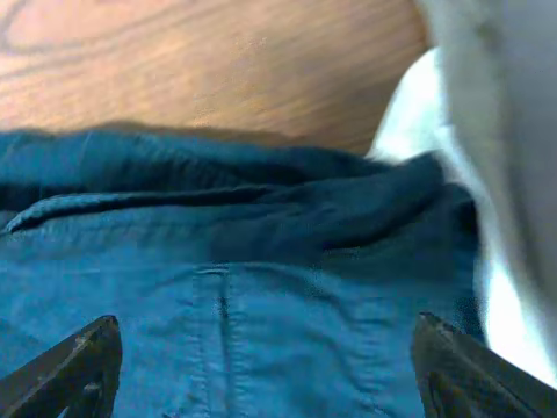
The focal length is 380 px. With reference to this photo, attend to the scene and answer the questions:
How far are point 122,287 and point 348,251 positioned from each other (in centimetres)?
13.4

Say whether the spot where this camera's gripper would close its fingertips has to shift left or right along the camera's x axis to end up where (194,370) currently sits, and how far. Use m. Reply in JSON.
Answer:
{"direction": "left", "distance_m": 0.043}

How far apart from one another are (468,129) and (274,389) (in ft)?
0.526

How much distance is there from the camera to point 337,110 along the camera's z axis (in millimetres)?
214

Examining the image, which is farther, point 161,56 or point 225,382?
point 161,56

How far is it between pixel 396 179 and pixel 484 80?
2.29 inches

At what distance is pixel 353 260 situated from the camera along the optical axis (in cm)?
18.8

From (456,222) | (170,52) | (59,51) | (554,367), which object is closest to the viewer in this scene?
(554,367)

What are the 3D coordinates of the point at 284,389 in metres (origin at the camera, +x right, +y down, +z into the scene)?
(0.003, 0.094, 0.195)

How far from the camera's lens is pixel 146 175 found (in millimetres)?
230

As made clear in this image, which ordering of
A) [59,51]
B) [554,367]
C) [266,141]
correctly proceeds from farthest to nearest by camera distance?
[59,51] → [266,141] → [554,367]

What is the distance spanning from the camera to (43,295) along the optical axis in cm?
23.6

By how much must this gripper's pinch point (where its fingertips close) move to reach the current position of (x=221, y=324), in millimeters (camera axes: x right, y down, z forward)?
(-27, 28, 107)

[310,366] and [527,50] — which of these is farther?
[310,366]

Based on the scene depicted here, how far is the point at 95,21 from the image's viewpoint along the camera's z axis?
0.264m

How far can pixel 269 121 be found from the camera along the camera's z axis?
0.223m

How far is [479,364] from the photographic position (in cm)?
7.1

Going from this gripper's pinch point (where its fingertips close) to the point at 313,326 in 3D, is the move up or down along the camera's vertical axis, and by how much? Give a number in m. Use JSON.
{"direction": "down", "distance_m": 0.026}

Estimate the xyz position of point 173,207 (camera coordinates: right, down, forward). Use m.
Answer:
(-0.061, -0.001, 0.216)

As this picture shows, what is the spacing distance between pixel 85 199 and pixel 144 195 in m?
0.042

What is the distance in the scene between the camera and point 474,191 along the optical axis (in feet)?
0.582

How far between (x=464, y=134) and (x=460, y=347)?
0.129 m

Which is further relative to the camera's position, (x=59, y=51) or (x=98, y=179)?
(x=59, y=51)

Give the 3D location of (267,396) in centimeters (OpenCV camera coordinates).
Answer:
(-0.6, 9.8, 19.7)

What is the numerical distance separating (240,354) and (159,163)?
12.2cm

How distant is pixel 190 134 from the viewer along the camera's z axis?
0.234 m

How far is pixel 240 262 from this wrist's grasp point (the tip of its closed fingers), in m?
0.106
